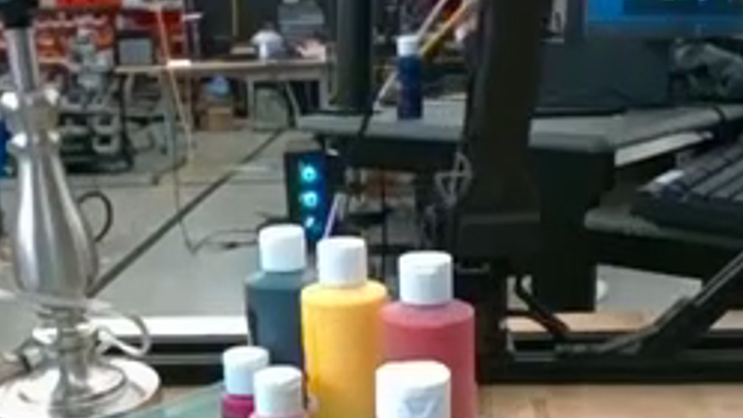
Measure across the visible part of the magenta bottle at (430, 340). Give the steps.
True span ≈ 4.5 cm
Edge pixels: (383, 340), (472, 340)
Span in pixels = 472 - 383 = 89 px
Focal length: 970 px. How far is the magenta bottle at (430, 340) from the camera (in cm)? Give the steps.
Depth = focal length * true span / span in pixels = 970 * 4.5 / 89 = 49.0 cm
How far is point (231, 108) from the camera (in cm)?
543.6
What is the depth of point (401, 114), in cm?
123.5
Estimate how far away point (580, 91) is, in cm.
118.0
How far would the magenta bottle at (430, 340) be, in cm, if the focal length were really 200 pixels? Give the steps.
Depth = focal length * true span / span in pixels = 200 * 4.5 / 89 = 10.1 cm
